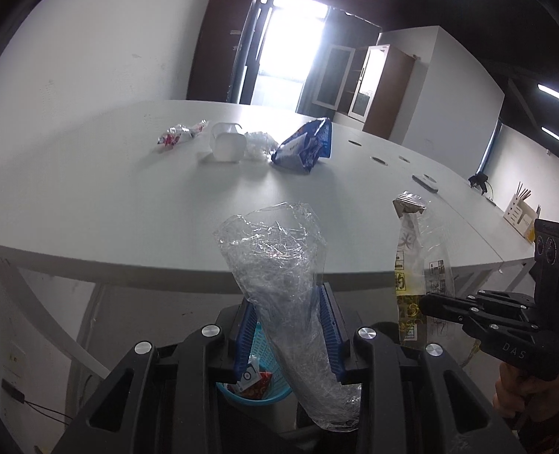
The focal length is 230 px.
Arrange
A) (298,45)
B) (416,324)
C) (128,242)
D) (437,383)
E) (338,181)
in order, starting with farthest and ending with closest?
(298,45) → (338,181) → (128,242) → (416,324) → (437,383)

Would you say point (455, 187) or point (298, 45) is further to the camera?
point (298, 45)

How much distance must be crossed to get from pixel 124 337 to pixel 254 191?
84.5 cm

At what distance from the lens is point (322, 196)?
1.174 feet

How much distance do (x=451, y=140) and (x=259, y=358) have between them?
3.005 meters

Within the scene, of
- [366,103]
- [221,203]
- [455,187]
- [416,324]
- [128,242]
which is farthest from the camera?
[366,103]

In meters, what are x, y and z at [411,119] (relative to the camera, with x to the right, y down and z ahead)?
(1.455, -1.220, 2.036)

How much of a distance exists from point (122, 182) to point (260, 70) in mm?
3563

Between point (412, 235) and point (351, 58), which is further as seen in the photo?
point (351, 58)

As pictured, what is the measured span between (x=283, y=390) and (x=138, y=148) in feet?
2.276

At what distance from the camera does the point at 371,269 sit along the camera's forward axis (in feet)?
0.773

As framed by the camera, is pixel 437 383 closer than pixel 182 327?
Yes

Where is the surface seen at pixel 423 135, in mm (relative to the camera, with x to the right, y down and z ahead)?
(1651, -1090, 2102)

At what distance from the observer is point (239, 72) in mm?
2677

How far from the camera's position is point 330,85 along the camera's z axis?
2849 millimetres

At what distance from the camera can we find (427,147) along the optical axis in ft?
7.130

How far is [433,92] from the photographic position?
5.870 feet

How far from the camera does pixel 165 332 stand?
2.496 ft

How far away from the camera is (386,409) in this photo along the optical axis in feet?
0.127

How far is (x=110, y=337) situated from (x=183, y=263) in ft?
2.837

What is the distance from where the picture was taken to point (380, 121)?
2297 millimetres

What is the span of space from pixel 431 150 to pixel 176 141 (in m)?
2.805

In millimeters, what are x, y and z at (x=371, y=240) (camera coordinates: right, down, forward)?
(122, 17, 284)
